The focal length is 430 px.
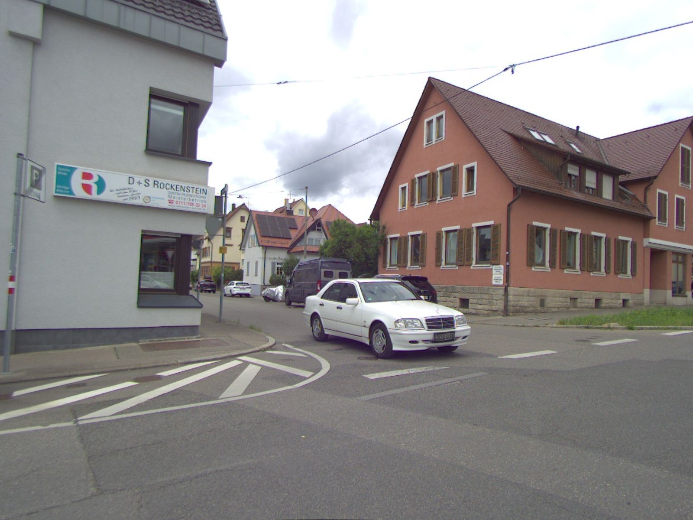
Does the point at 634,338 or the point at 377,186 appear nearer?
the point at 634,338

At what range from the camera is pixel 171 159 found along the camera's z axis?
9354mm

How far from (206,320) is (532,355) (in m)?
9.38

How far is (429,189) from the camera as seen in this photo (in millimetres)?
20077

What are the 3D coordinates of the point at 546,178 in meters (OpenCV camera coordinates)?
(7.78, -3.06, 17.02)

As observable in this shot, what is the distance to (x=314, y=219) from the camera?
4624 cm

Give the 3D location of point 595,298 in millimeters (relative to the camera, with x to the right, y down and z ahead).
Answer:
(10990, 1641, 19353)

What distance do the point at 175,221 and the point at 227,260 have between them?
207 feet

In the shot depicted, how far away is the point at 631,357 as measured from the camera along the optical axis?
771 cm

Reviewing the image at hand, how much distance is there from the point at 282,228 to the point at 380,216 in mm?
23944

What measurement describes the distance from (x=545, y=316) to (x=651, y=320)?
9.78 feet

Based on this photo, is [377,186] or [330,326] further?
[377,186]

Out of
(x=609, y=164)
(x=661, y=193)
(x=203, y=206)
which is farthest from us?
(x=661, y=193)

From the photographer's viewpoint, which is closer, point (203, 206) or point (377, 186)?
point (203, 206)

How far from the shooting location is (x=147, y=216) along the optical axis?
356 inches

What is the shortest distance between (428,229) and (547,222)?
195 inches

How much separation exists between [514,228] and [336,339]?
9.60 metres

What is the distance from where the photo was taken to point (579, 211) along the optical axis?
18691 millimetres

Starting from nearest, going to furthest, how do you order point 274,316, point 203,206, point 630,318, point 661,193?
point 203,206 → point 630,318 → point 274,316 → point 661,193

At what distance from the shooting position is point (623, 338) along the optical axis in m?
9.72

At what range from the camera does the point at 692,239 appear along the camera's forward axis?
79.4 ft

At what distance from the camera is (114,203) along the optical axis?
871 cm

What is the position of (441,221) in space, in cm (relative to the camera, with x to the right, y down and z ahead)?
(421, -164, 1933)
